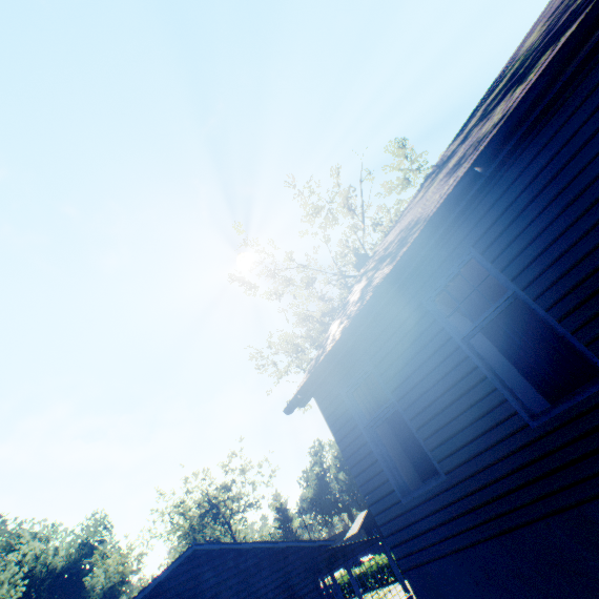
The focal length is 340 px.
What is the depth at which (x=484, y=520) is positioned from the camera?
436cm

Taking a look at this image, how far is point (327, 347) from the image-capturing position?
7.12 m

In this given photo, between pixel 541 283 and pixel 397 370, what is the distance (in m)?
2.37

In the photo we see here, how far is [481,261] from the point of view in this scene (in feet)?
14.4

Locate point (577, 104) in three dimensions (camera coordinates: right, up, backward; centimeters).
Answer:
(294, 205, -364)

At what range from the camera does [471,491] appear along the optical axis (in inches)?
177

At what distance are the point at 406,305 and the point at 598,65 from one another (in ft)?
11.0

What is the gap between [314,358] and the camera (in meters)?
8.32

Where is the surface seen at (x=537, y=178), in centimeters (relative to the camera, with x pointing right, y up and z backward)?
(273, 139, -392)

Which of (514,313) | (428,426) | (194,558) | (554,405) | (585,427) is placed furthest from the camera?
(194,558)

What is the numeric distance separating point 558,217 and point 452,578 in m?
4.97

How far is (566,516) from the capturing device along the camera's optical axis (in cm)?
368

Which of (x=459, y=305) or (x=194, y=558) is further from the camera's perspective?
(x=194, y=558)

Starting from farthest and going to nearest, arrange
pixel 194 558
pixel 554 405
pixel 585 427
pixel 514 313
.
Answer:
pixel 194 558 → pixel 514 313 → pixel 554 405 → pixel 585 427

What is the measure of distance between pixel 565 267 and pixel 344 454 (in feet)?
15.6

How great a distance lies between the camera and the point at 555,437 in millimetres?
3770

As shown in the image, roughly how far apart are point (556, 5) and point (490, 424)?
25.6 ft

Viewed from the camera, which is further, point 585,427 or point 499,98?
point 499,98

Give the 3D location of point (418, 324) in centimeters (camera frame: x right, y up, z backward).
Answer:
(182, -38, -515)

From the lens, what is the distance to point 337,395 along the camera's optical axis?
21.6ft

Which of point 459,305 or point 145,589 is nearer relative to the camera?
point 459,305

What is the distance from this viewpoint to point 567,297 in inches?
145

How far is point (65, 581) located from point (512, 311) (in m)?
103
